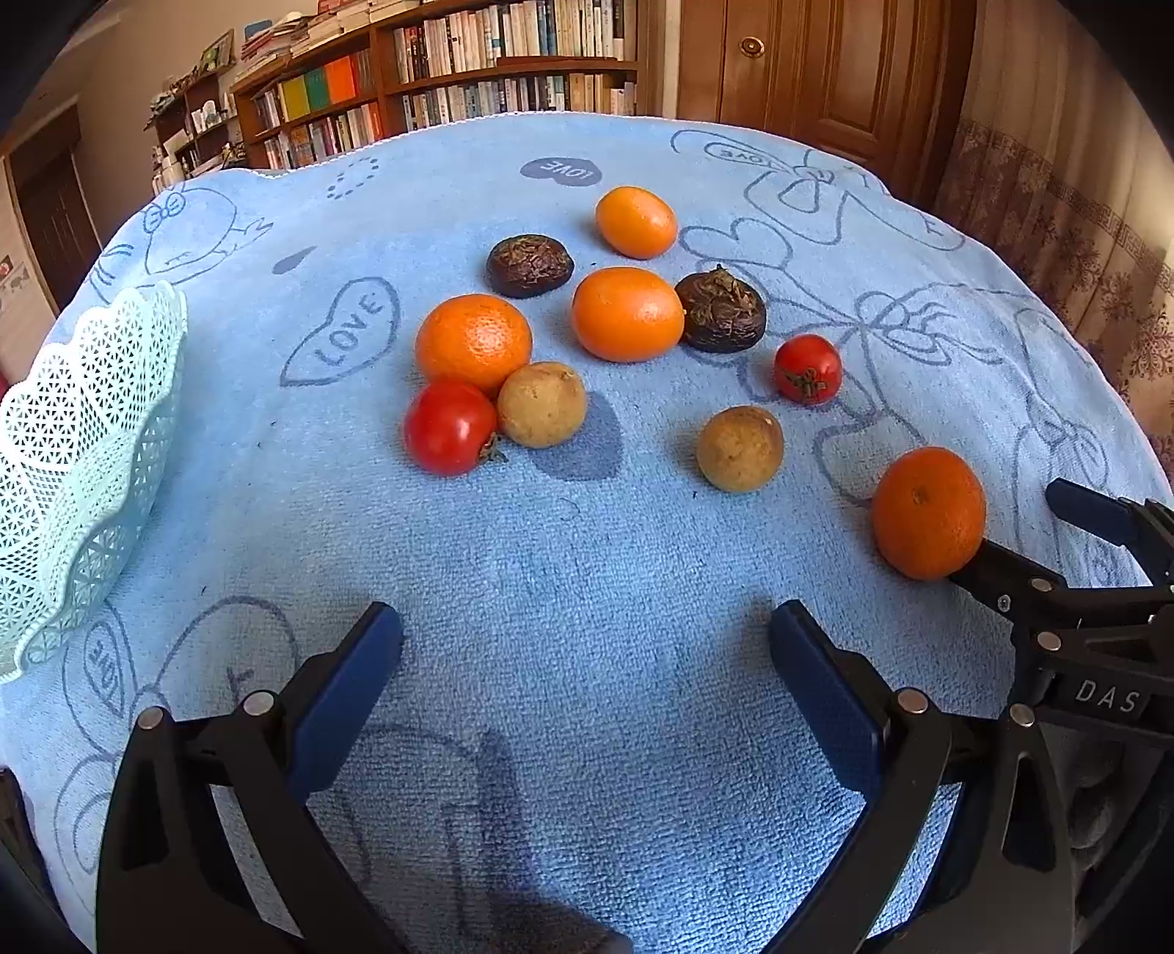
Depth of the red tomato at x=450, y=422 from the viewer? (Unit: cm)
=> 12.3 centimetres
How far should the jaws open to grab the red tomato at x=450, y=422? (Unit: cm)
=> 2.8 centimetres
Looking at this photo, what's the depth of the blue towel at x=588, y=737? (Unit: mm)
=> 94 millimetres
